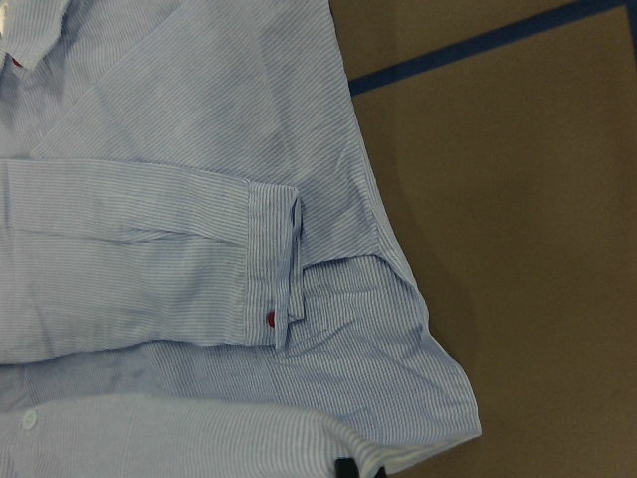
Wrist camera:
What depth would a depth sensor at the camera report for the spot at pixel column 108, row 113 (cm)? A rough figure will do.

The camera is 34 cm from the spot at pixel column 108, row 113.

Along the viewing direction, how far away is the spot at pixel column 178, row 32 (cm)? A rough figure will do.

Looks like 31 cm.

Can you see whether the spot at pixel column 585, row 260 or the spot at pixel column 24, row 270 is farther from the camera?

Farther: the spot at pixel column 24, row 270

